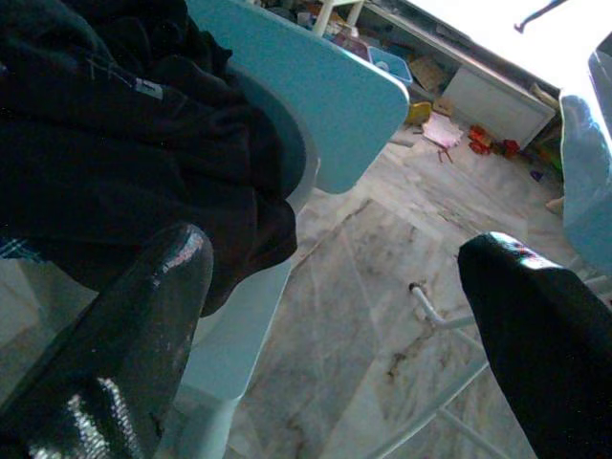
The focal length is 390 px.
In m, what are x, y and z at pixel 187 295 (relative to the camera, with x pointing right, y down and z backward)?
(-0.026, 0.015, -0.084)

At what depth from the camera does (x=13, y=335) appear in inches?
28.40

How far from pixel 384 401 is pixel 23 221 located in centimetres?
87.0

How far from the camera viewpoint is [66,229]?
0.196 meters

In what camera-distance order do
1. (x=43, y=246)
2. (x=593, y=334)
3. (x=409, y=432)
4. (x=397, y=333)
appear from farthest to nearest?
1. (x=397, y=333)
2. (x=409, y=432)
3. (x=43, y=246)
4. (x=593, y=334)

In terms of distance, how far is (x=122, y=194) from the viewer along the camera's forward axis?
0.214 meters

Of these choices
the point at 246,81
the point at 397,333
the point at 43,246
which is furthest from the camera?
the point at 397,333

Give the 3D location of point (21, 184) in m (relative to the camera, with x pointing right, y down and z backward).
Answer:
(-0.144, -0.022, -0.190)

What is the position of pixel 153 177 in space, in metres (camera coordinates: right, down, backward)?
(-0.095, -0.031, -0.235)

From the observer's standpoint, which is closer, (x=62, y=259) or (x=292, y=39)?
(x=62, y=259)

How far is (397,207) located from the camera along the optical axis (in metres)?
1.380

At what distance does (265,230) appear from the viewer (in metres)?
0.279

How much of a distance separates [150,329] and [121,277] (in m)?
0.012

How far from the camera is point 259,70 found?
1.636 feet

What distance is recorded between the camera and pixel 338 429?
32.06 inches

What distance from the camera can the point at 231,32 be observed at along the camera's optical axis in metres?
0.484

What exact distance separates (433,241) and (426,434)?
640 millimetres

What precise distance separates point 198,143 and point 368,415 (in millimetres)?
784

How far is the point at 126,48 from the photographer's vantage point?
28.3 cm

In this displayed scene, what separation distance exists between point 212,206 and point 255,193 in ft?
0.139

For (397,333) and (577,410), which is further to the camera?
(397,333)

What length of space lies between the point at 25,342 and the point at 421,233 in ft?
3.698

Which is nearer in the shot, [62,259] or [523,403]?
[523,403]
